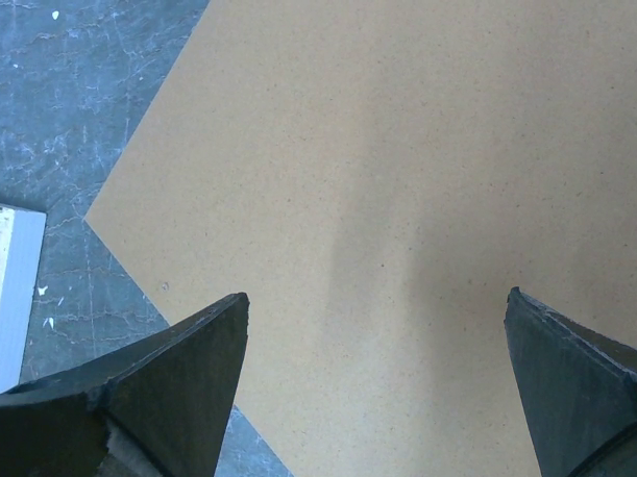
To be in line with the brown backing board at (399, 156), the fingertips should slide 0.4 inches right.
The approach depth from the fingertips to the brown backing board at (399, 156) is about 3.5 inches.
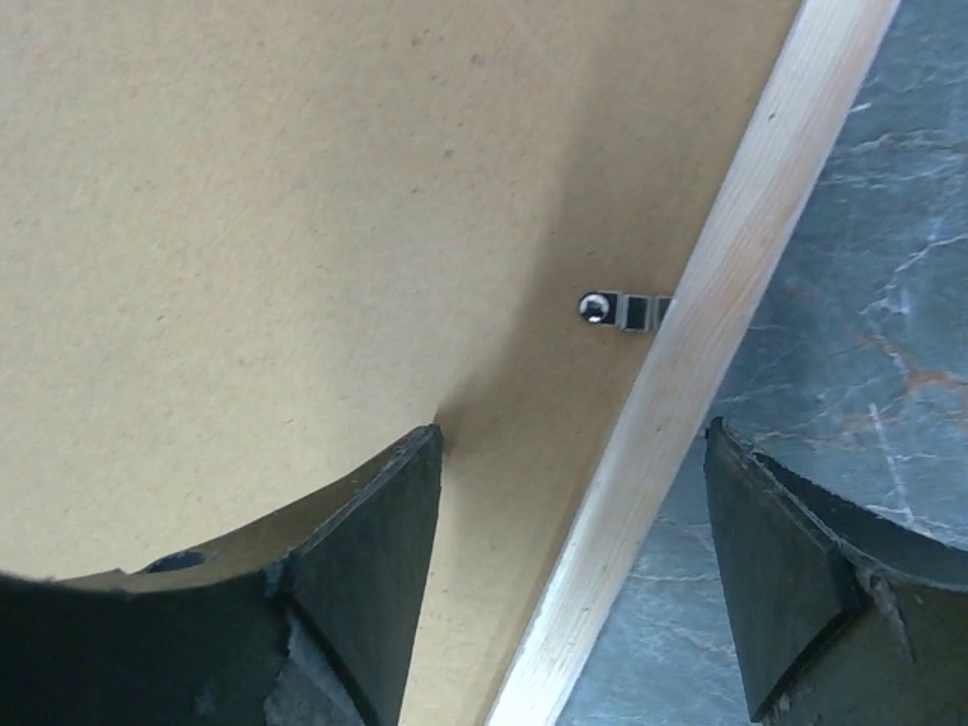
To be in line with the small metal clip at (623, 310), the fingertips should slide 0.5 inches right.
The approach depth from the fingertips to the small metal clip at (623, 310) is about 0.8 inches.
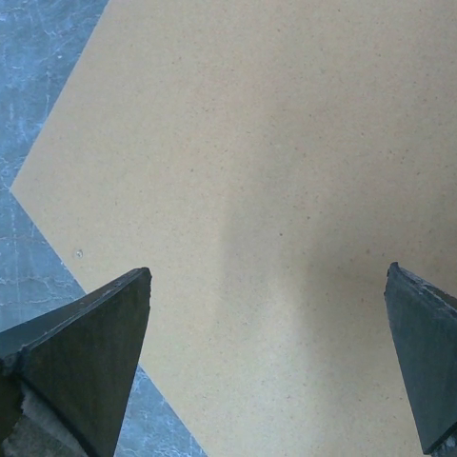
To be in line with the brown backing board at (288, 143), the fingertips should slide 0.4 inches right.
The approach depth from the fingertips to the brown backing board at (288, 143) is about 3.0 inches.
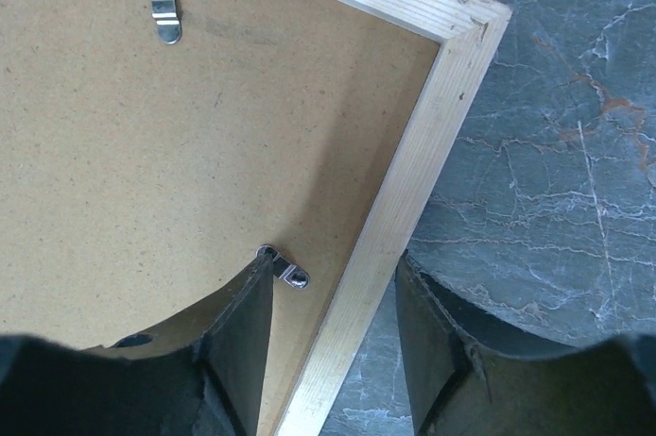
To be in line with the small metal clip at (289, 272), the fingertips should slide 0.7 inches left.
